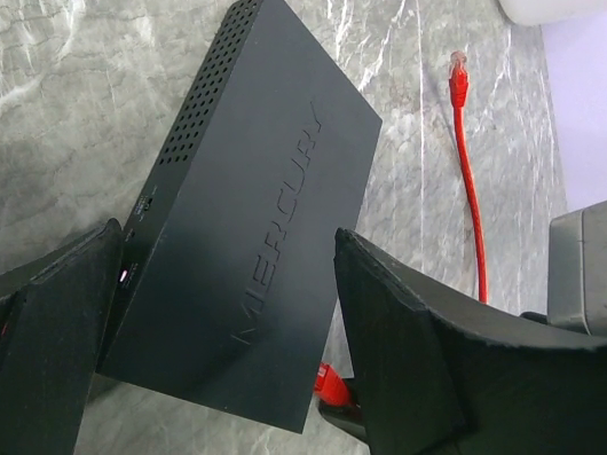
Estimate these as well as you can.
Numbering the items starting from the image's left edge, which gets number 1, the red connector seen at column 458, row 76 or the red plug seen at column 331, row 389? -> The red plug
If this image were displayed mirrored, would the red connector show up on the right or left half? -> Left
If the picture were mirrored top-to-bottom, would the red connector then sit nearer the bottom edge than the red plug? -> Yes
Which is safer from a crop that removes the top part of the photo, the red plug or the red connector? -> The red plug
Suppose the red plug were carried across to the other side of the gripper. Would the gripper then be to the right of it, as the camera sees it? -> Yes
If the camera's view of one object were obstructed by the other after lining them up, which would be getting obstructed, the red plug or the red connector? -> The red connector
